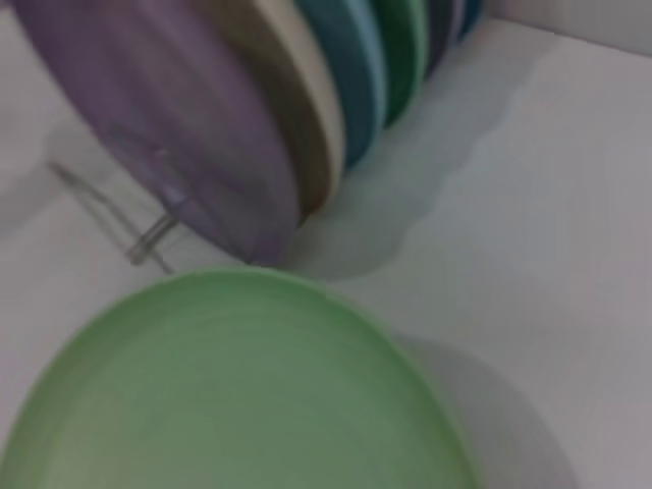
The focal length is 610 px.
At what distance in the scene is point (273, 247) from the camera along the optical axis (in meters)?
0.315

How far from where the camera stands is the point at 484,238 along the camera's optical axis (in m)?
0.336

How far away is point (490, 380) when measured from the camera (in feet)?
0.957

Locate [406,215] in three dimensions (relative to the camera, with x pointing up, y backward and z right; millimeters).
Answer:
(18, -357, 43)

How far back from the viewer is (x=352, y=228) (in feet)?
1.183

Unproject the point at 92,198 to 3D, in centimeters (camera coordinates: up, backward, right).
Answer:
(3.4, -43.6, -16.9)

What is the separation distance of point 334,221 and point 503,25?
7.19 inches

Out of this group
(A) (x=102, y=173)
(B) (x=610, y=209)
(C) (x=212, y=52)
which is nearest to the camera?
(C) (x=212, y=52)

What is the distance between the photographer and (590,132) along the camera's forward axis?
1.167ft

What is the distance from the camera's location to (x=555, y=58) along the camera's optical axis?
15.49 inches

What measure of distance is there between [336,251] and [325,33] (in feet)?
0.419

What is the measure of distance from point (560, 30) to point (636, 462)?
0.266 m

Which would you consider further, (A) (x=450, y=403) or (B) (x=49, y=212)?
(B) (x=49, y=212)

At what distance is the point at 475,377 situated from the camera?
294 millimetres

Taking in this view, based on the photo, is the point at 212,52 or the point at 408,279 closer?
the point at 212,52

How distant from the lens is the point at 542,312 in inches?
11.98

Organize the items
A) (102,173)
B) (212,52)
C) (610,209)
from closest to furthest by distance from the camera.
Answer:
(212,52) < (610,209) < (102,173)

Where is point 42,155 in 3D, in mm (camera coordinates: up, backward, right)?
(69, -477, -223)

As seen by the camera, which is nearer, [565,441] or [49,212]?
[565,441]

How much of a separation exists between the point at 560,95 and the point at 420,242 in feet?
0.428

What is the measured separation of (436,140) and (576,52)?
0.105m

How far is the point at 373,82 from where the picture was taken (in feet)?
0.901

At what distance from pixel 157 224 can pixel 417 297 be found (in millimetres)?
183
